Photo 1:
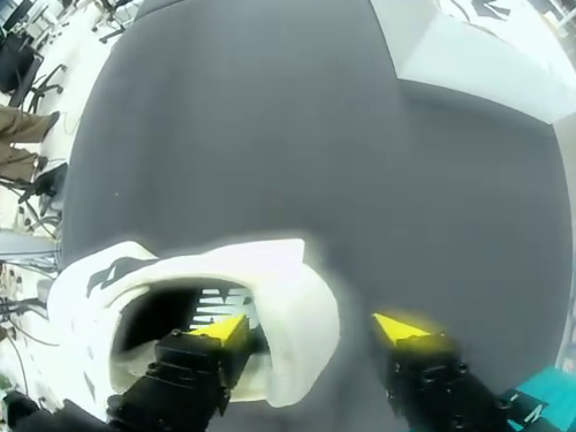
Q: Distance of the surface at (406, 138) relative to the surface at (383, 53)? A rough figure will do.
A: 11 centimeters.
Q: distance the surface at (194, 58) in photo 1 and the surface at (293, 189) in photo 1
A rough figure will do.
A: 19 centimeters.
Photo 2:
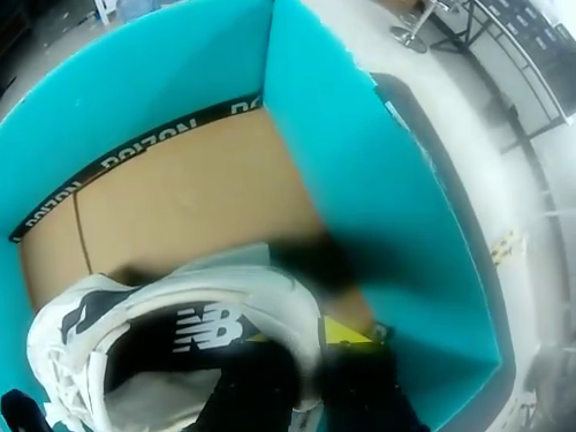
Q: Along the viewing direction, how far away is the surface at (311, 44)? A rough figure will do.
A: 12 centimeters.
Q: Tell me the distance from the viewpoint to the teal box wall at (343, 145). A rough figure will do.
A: 15 centimeters.
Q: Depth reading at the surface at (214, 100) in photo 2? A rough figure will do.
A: 21 centimeters.
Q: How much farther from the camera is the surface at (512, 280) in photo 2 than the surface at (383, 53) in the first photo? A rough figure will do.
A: 94 centimeters.
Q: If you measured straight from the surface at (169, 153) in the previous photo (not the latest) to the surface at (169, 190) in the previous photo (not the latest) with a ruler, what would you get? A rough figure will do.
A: 4 centimeters.
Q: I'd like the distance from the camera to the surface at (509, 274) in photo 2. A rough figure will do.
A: 115 centimeters.
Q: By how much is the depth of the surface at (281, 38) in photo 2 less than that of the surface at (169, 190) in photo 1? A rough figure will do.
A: 5 centimeters.
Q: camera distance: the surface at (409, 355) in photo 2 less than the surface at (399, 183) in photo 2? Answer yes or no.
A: No.
